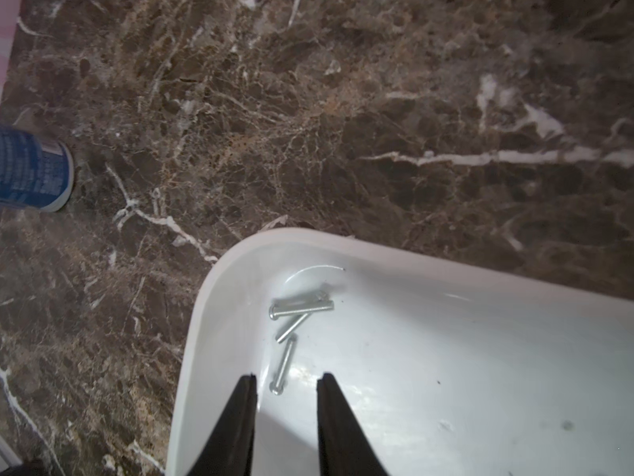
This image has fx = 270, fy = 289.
1. Measure the gap from the fingertips to the screw seen at (278, 382). Answer in centimeters. Answer in JSON.
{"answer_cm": 8.2}
